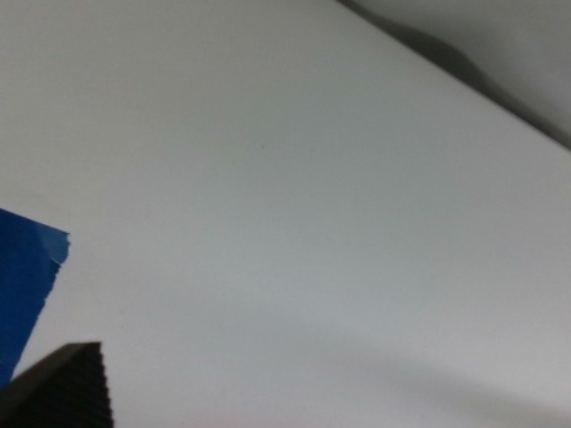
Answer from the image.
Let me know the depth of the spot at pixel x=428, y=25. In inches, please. 15.6 in
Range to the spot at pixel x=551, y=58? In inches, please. 15.5 in
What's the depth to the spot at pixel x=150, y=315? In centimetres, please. 33.0 cm
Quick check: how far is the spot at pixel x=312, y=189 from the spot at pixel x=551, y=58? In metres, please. 0.169 m
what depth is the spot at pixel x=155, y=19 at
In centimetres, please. 34.8 cm
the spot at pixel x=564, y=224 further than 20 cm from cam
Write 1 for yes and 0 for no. 1
